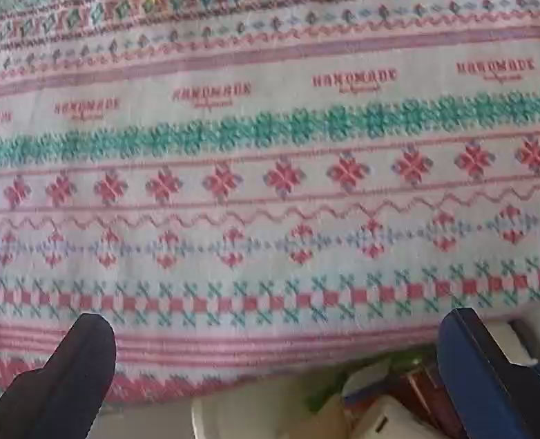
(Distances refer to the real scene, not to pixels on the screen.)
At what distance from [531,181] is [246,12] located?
17.3 centimetres

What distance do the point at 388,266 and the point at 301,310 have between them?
0.040 m

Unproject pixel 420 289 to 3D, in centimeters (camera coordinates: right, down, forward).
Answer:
(6.0, 2.9, 20.2)

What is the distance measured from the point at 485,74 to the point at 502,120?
0.027 m

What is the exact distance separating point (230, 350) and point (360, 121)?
0.119 meters

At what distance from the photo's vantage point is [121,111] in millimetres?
263

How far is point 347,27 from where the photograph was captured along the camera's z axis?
0.253 m

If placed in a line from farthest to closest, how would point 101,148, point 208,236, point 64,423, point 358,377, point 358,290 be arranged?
point 358,377 > point 101,148 > point 208,236 > point 358,290 > point 64,423

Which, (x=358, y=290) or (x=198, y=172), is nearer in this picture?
(x=358, y=290)

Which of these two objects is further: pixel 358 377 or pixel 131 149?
pixel 358 377

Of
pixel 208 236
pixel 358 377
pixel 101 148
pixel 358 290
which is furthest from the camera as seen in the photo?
pixel 358 377

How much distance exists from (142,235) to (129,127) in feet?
0.197

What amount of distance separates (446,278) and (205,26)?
183 mm

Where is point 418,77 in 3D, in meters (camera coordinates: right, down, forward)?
(0.072, -0.068, 0.236)

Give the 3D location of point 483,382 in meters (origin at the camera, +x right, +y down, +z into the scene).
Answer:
(0.034, 0.027, 0.075)

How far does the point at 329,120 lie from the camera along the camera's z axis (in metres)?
0.238

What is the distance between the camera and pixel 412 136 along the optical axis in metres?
0.227

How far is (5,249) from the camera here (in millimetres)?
246

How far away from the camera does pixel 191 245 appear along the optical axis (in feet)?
0.759

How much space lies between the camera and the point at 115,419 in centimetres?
52.7

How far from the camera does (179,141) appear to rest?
250 millimetres

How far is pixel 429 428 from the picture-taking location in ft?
1.252

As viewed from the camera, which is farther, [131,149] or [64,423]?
[131,149]
